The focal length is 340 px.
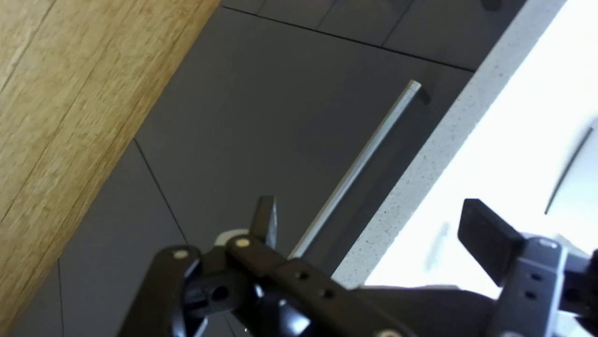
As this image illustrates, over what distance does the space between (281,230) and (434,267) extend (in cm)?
18.8

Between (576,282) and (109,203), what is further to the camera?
(109,203)

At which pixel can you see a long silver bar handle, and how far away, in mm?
(355,172), 377 mm

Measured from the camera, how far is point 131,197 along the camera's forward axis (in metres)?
0.793

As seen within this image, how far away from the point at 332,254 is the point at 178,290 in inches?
12.01

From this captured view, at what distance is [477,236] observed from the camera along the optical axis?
0.144 metres

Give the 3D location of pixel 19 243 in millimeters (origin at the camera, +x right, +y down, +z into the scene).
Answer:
(-815, 213, 992)

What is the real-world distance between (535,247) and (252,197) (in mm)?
425

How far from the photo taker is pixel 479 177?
1.180 ft

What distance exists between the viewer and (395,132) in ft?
1.292

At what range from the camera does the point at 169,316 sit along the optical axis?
0.268 feet

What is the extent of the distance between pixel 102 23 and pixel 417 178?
0.909m

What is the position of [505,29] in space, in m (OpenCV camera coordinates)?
(0.210, -0.144, 0.353)

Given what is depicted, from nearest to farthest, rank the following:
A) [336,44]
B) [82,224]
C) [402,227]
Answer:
[402,227] < [336,44] < [82,224]

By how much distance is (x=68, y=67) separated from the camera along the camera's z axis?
0.878 meters

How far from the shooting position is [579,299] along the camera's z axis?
113mm

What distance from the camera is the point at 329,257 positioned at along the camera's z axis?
38.2cm

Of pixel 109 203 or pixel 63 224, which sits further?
pixel 63 224
